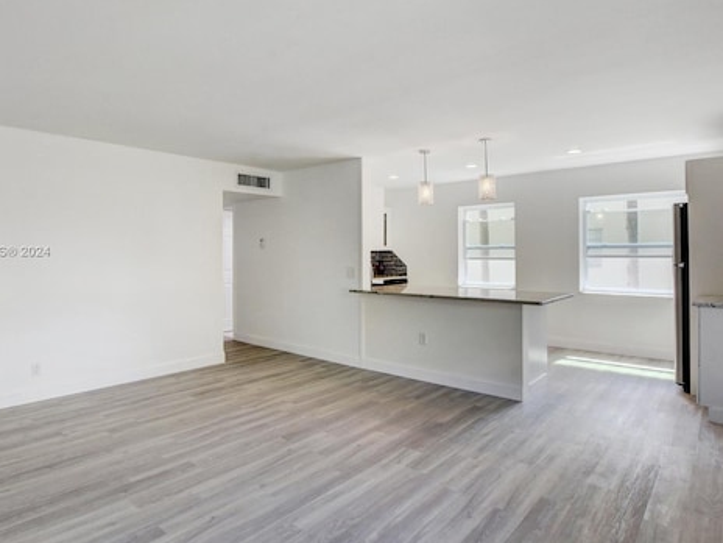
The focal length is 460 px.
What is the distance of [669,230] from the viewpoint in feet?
19.3

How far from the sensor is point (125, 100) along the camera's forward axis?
3.30 metres

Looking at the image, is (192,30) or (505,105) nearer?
(192,30)

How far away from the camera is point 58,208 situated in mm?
4298

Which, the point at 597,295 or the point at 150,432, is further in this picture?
the point at 597,295

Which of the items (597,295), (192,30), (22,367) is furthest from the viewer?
(597,295)

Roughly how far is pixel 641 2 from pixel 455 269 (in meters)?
5.75

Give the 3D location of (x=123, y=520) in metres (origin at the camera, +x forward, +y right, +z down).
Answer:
(2.38, -1.23, 1.28)

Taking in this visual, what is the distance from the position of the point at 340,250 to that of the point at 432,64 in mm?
3131

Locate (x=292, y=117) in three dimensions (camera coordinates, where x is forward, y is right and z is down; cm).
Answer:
(375, -58, -128)

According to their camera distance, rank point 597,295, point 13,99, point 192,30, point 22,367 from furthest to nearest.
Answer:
point 597,295
point 22,367
point 13,99
point 192,30

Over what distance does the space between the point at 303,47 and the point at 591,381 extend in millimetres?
4369

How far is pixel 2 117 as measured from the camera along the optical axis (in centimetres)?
368

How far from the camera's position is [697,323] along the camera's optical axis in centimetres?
390

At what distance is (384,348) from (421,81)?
3.21 meters

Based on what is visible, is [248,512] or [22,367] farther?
[22,367]

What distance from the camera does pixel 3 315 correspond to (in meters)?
4.00

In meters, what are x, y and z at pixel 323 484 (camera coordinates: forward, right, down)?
(2.77, -0.23, 1.26)

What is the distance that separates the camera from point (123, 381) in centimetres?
480

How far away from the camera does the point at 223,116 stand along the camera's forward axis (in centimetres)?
368

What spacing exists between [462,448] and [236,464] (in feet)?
5.06

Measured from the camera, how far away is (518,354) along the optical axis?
4330 mm

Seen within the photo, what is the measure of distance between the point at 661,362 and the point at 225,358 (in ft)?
17.7
